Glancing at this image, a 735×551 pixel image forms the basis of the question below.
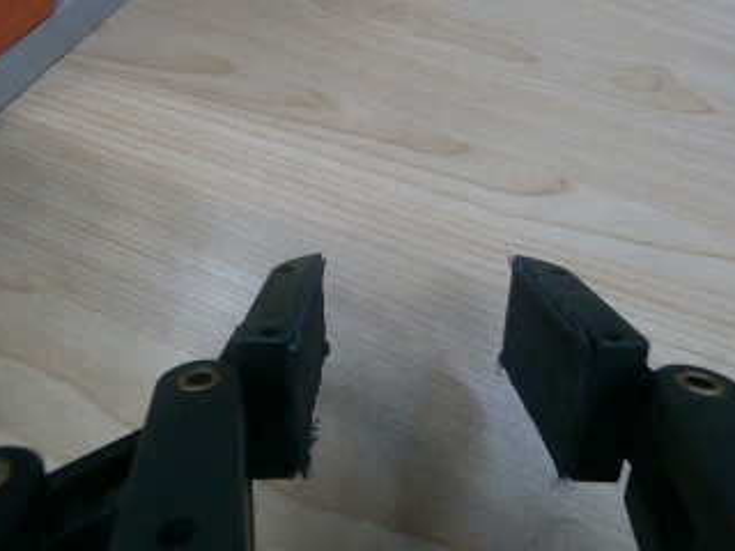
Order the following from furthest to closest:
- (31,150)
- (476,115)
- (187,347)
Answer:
(476,115)
(31,150)
(187,347)

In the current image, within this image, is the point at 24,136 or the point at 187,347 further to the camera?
the point at 24,136

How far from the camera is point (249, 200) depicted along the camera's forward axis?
0.468ft

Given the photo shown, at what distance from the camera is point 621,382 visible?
0.070m

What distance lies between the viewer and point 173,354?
0.118m

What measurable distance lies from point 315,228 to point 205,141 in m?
0.046

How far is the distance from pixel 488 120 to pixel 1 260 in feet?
0.488

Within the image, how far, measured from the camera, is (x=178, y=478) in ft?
0.170

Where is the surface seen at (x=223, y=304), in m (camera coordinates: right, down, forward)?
(-0.036, 0.007, 0.126)

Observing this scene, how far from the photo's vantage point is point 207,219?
0.452 ft

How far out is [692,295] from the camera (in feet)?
0.462

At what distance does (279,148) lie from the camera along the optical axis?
0.153 meters

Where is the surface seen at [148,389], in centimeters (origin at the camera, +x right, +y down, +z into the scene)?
(-5.0, 2.6, 11.3)

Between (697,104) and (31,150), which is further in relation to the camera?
(697,104)

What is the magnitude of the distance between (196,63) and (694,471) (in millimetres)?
176

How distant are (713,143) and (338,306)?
0.147 m

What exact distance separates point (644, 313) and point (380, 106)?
0.103 m

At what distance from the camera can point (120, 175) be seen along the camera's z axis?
0.143 m

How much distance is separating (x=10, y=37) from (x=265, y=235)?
97 millimetres

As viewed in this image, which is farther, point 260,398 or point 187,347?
point 187,347

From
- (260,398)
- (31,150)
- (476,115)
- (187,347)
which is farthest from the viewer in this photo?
(476,115)

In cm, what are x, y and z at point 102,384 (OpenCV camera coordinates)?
(-6.0, 2.5, 11.3)

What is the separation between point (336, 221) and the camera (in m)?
0.142
